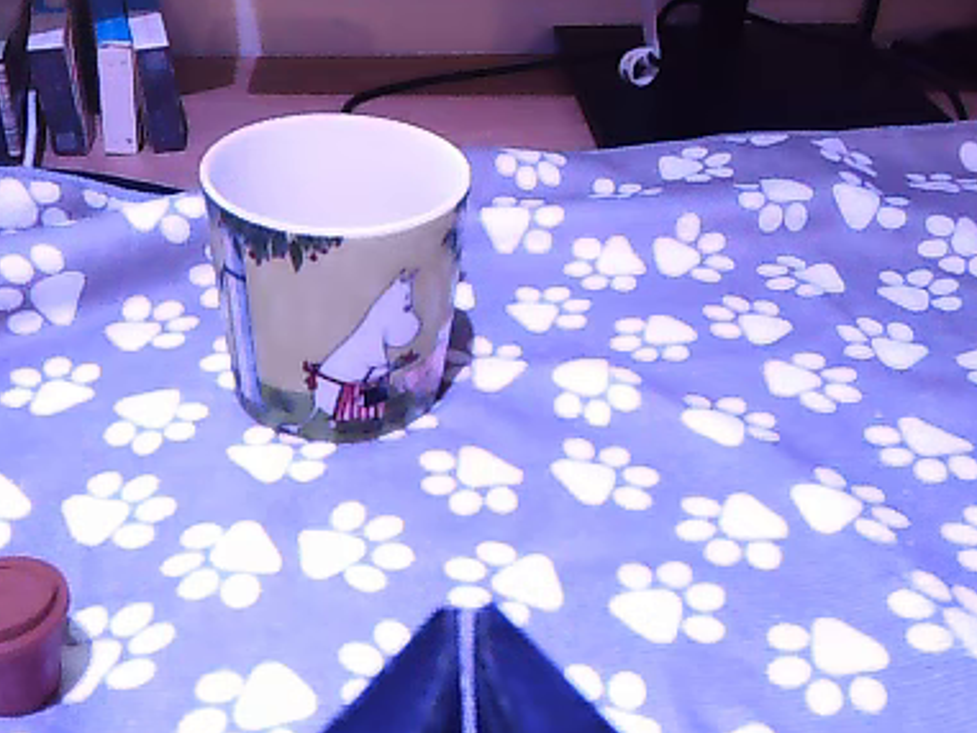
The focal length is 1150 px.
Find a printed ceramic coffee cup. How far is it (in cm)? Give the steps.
Pixel: (334, 203)
Endpoints: (302, 433), (343, 113)
Span in the image = √((343 - 302)² + (433 - 113)²) = 323 px
True span ≈ 9.7 cm
Depth = focal length × true span / span in the image = 1150 × 9.7 / 323 = 34.5 cm
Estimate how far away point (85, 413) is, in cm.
35.5
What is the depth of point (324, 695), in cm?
27.1
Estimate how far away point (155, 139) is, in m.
0.541
